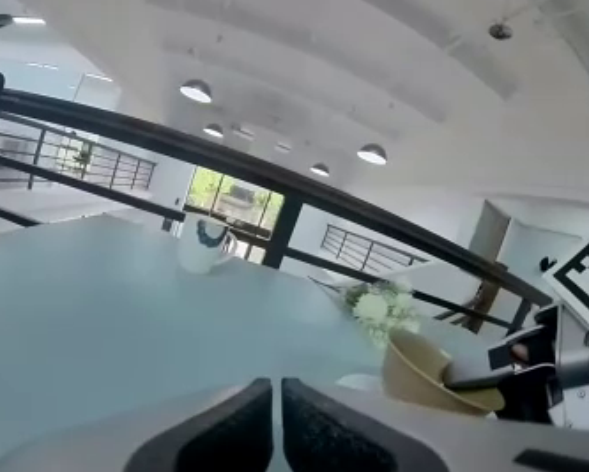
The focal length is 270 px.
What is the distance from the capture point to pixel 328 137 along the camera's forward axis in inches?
248.05

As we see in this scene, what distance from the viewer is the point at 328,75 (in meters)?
4.310

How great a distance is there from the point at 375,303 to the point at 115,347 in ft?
1.429

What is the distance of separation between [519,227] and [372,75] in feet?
12.359

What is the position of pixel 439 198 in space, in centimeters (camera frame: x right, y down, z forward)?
(265.5, -69.9, 463.2)

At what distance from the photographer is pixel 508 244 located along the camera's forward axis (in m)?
4.223

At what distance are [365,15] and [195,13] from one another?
2.586 metres

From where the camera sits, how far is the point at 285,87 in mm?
4989

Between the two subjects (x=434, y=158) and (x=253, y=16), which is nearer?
(x=253, y=16)

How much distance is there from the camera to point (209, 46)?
4.175m

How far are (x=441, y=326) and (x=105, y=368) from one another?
84.1 cm

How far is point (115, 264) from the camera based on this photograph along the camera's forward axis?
331 millimetres

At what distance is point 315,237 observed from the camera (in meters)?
7.853

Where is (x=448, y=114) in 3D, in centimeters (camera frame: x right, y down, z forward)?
(263.7, -209.8, 410.9)

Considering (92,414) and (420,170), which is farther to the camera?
(420,170)

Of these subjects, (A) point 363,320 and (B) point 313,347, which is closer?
(B) point 313,347

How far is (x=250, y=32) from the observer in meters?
3.728
